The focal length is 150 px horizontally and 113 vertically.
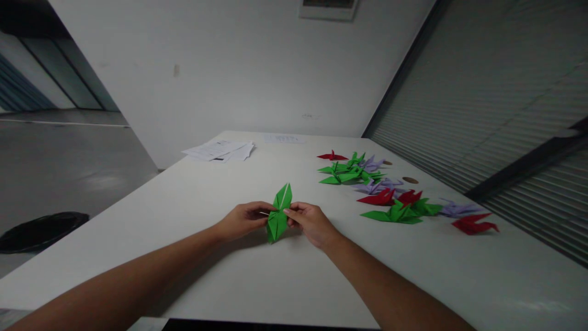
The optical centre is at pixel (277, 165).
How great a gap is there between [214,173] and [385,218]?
0.612 m

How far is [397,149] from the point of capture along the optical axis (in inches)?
34.61

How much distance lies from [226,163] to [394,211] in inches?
25.44

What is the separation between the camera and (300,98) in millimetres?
1156

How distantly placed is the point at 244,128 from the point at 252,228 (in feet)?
3.791

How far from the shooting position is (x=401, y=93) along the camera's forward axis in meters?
0.929

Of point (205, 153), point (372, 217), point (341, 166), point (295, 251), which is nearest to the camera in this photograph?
point (295, 251)

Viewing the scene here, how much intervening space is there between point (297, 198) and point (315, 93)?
1128 millimetres

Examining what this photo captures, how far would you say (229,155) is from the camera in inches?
28.81

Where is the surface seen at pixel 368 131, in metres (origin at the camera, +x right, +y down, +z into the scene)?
(0.720, -0.358, 1.149)

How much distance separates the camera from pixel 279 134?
1.057 m

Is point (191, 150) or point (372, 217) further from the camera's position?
point (191, 150)

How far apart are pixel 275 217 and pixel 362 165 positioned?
0.523m

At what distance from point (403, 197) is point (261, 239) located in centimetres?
49.2

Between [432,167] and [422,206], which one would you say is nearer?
[422,206]

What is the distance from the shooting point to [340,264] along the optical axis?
0.279 meters

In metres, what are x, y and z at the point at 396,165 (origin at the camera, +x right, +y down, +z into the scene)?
(0.608, -0.003, 0.739)

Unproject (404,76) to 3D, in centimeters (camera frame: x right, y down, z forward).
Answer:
(79.8, -73.6, 91.0)

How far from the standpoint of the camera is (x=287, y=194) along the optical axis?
366 millimetres

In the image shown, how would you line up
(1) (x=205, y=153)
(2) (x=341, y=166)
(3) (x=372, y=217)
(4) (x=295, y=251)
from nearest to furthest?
1. (4) (x=295, y=251)
2. (3) (x=372, y=217)
3. (2) (x=341, y=166)
4. (1) (x=205, y=153)

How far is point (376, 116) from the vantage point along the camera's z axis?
1.086 m

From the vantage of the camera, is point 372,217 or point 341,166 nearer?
point 372,217

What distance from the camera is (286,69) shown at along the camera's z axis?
3.593 feet
